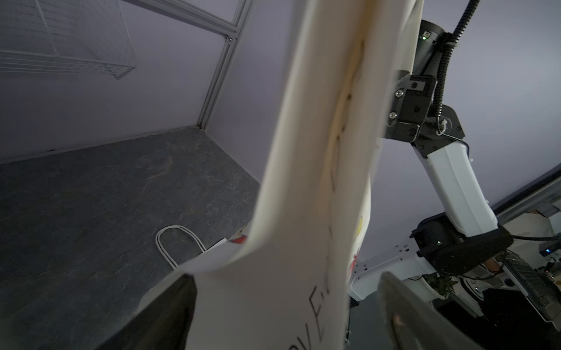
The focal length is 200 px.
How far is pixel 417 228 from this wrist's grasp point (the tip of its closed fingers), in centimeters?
42.0

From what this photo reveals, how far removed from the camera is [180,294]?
84 mm

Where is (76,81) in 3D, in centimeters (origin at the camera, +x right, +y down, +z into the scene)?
(-46.7, -19.3, 44.5)

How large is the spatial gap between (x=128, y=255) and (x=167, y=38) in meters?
0.53

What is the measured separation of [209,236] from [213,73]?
1.897ft

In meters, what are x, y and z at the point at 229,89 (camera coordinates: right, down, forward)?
(-0.215, -0.315, 0.798)

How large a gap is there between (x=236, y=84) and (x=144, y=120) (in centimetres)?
34.6

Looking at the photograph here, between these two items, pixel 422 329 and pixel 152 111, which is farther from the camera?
pixel 152 111

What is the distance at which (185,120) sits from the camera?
805 mm

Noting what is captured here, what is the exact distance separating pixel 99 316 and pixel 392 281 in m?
0.48

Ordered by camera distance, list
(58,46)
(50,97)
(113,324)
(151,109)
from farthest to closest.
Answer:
(151,109) → (50,97) → (58,46) → (113,324)

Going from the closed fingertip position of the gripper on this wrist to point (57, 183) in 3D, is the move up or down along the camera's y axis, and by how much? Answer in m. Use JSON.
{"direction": "up", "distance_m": 0.028}

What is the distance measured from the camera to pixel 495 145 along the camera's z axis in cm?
54.4

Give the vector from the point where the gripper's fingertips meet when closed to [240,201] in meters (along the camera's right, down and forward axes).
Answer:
(-0.148, 0.045, 0.599)

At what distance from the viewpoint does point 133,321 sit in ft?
0.22

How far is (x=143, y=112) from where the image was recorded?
62.3cm

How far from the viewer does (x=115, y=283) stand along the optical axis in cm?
37.5

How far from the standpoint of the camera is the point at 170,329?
2.98 inches

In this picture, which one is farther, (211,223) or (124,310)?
(211,223)

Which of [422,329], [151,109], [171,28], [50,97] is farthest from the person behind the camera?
[151,109]

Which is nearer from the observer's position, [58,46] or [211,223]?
[58,46]

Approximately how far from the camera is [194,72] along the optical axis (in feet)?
2.27

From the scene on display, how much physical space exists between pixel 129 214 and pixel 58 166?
18.8 centimetres

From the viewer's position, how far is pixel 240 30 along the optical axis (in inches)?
28.02

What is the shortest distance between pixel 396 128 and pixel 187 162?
2.142 feet

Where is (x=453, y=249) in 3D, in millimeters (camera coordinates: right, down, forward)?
(293, 124, 338)

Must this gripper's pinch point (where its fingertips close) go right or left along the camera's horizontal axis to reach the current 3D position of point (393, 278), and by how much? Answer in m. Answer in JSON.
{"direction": "right", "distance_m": 0.049}
